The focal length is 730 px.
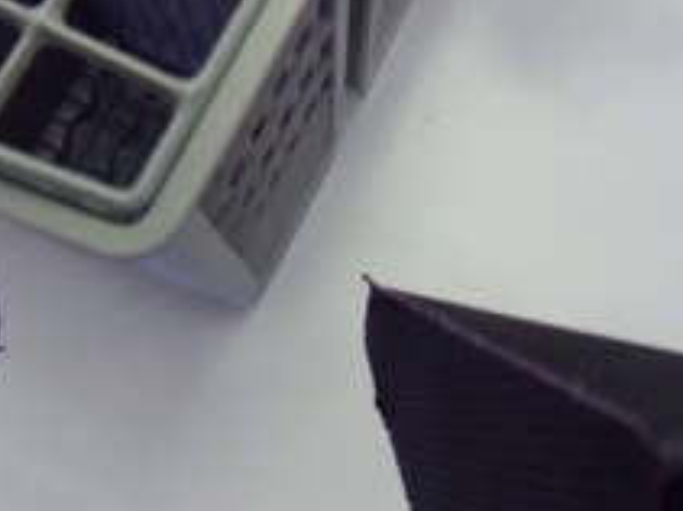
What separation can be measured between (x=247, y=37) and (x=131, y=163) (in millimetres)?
117

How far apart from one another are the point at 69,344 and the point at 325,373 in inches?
2.62

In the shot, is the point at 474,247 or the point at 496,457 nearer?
the point at 496,457

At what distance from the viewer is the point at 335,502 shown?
179 millimetres

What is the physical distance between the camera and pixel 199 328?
0.18 meters

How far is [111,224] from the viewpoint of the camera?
6.9cm

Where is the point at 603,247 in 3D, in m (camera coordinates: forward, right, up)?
(0.190, 0.071, 0.000)

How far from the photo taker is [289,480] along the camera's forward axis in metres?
0.18

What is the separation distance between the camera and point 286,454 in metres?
0.18

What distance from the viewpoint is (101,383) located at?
182 millimetres

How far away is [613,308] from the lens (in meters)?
0.19

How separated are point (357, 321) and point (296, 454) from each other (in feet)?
0.12

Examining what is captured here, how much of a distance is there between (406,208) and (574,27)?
0.07 metres

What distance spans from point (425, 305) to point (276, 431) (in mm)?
99

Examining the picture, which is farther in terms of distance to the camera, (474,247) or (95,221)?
(474,247)

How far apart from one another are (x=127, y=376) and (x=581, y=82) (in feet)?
0.48

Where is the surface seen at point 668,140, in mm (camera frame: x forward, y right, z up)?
(194, 95, 29)

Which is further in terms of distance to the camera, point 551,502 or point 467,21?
point 467,21

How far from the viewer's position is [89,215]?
0.228ft

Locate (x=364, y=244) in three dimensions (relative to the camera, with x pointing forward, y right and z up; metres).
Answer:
(0.189, 0.006, 0.003)

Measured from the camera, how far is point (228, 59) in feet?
0.24
